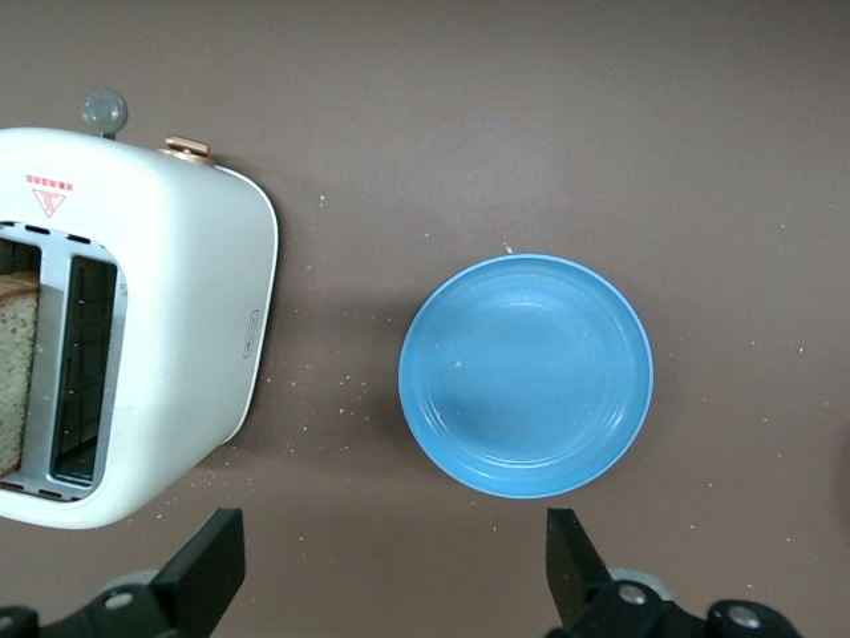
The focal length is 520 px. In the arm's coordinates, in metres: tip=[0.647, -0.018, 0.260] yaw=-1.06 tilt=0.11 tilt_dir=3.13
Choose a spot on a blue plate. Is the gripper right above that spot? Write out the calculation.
Blue plate: at (526, 366)
Going straight down, the gripper lands at: (434, 343)
Offset right in the image ≈ 0.075 m
Offset up in the image ≈ -0.021 m
Image right, in the arm's axes = (cos(yaw), sin(yaw)) = (cos(-1.06), sin(-1.06)) = (0.489, -0.872)
Image up, in the arm's axes = (-sin(yaw), cos(yaw)) = (0.872, 0.489)
Move = offset right * image right + offset up * image up = 0.075 * (0.489, -0.872) + (-0.021) * (0.872, 0.489) = (0.018, -0.076) m
Target = tip + move = (0.647, -0.018) + (0.018, -0.076) = (0.665, -0.094) m
Length of the move = sqrt(0.018^2 + (-0.076)^2) = 0.078 m
Lined up (within 0.02 m)? 0.078 >= 0.02, so no
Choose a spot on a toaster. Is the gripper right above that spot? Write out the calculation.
Toaster: at (149, 245)
Going straight down, the gripper lands at: (434, 343)
Offset right in the image ≈ -0.140 m
Offset up in the image ≈ 0.085 m
Image right, in the arm's axes = (cos(yaw), sin(yaw)) = (cos(-1.06), sin(-1.06)) = (0.489, -0.872)
Image up, in the arm's axes = (-sin(yaw), cos(yaw)) = (0.872, 0.489)
Move = offset right * image right + offset up * image up = -0.140 * (0.489, -0.872) + 0.085 * (0.872, 0.489) = (0.006, 0.164) m
Target = tip + move = (0.647, -0.018) + (0.006, 0.164) = (0.653, 0.146) m
Length of the move = sqrt(0.006^2 + 0.164^2) = 0.164 m
Lined up (within 0.02 m)? 0.164 >= 0.02, so no
